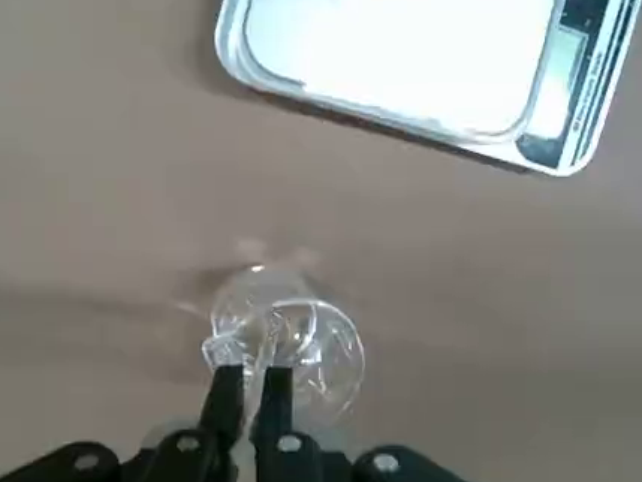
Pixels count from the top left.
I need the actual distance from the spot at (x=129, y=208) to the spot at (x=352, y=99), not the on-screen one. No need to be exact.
116 millimetres
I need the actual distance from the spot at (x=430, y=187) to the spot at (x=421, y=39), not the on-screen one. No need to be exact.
81 millimetres
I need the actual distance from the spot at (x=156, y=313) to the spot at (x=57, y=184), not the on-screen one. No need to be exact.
77 millimetres
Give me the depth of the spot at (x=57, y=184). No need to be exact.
260 millimetres
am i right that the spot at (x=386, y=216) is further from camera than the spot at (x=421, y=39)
Yes
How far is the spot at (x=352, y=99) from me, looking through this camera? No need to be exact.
253 millimetres
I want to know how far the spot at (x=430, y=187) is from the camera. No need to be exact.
308 millimetres
